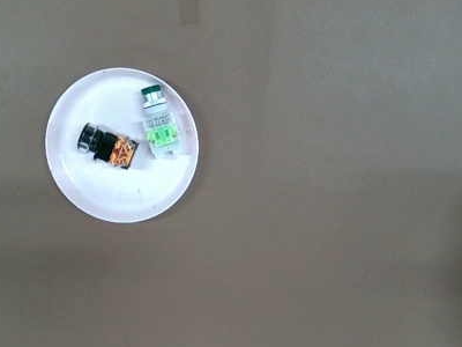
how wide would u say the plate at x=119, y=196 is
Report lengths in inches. About 7.3 inches.
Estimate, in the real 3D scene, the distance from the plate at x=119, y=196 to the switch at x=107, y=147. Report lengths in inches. About 2.7 inches.
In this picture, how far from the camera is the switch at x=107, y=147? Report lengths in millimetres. About 526 millimetres.
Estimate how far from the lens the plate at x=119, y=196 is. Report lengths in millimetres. About 564 millimetres.
